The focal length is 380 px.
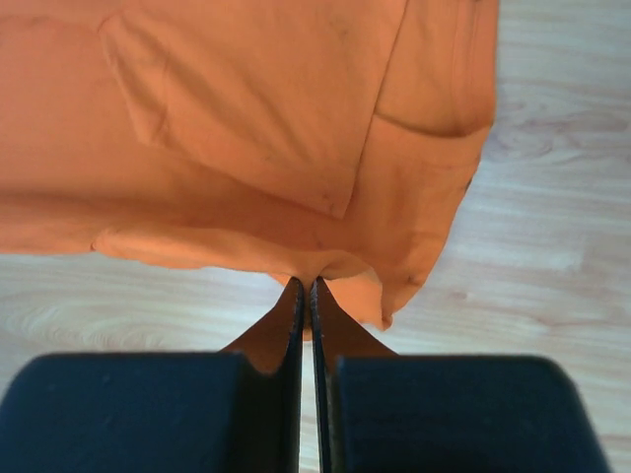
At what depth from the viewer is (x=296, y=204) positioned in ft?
0.83

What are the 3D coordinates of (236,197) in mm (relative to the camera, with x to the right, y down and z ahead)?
(-51, -25, 258)

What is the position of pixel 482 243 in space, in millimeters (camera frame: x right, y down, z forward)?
(110, 6, 244)

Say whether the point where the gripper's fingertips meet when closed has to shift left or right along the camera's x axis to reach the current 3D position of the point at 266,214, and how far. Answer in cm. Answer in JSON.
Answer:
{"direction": "left", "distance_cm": 2.9}

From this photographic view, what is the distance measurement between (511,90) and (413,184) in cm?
7.5

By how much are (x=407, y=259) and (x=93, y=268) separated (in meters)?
0.25

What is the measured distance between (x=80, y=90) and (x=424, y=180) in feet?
0.78

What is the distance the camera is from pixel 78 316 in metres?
0.33

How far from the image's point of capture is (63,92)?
0.847 feet

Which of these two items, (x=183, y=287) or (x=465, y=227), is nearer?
(x=465, y=227)

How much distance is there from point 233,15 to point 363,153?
0.11m

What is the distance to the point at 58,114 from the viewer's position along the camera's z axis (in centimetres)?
26.4

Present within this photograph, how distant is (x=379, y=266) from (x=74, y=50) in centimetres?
24.5

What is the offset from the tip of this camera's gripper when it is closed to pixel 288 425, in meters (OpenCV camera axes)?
(-0.002, 0.008, -0.093)

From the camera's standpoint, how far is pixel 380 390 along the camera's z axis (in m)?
0.03

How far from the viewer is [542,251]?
0.24 meters

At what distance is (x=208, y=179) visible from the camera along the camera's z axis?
258mm

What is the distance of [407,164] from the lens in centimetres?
23.3

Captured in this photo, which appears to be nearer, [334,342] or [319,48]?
[334,342]

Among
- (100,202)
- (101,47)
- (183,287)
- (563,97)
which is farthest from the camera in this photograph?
(183,287)

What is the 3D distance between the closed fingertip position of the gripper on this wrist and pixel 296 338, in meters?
0.06

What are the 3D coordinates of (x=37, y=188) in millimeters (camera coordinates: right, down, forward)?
(-205, -34, 283)

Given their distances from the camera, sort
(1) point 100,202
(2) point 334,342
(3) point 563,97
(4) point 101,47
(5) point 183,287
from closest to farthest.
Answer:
1. (2) point 334,342
2. (3) point 563,97
3. (4) point 101,47
4. (1) point 100,202
5. (5) point 183,287

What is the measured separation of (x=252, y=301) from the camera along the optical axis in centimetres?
29.1

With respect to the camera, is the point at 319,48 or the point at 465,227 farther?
the point at 465,227

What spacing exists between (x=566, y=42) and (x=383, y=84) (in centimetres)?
9.8

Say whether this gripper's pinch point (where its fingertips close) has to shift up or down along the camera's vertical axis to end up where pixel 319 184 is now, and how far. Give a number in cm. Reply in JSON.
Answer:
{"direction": "up", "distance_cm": 5.2}
